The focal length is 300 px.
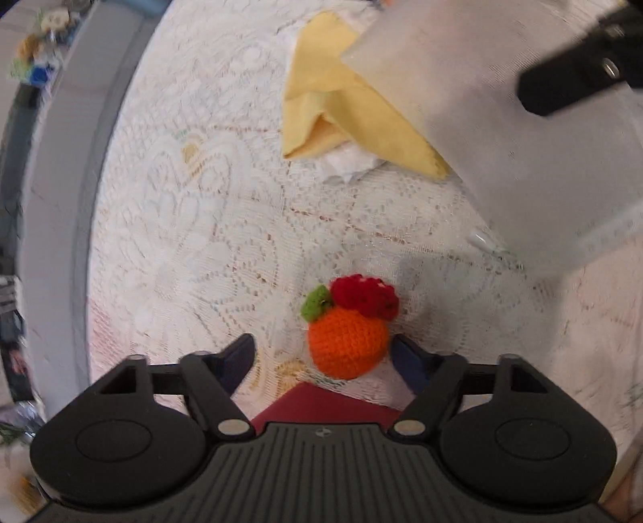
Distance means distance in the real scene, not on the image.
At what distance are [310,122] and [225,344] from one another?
0.15 metres

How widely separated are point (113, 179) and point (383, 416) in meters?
0.32

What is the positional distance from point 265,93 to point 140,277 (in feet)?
0.61

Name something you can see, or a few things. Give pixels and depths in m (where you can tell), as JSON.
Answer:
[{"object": "dark red box", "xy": [322, 402], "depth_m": 0.157}, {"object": "yellow cloth", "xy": [338, 105], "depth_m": 0.123}, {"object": "crocheted orange fruit", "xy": [348, 346], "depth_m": 0.122}, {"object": "white lace cloth", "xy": [193, 225]}]

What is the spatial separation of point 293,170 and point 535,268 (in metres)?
0.14

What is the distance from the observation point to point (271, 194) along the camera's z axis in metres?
0.17

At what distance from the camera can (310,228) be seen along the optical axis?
165 millimetres

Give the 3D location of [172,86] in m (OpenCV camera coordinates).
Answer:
(-0.134, -0.163, 0.206)

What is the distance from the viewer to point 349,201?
0.15 metres

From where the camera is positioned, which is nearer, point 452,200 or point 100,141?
point 452,200

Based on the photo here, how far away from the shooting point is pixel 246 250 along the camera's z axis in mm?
182

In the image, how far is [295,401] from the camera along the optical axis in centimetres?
15.7

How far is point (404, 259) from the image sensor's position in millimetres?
145

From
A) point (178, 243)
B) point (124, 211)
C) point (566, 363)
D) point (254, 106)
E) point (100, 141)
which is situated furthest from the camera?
point (100, 141)

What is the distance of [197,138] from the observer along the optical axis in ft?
0.64

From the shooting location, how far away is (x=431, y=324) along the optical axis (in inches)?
5.54

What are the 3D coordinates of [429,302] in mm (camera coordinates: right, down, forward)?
(53, 17, 140)

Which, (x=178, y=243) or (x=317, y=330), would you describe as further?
(x=178, y=243)
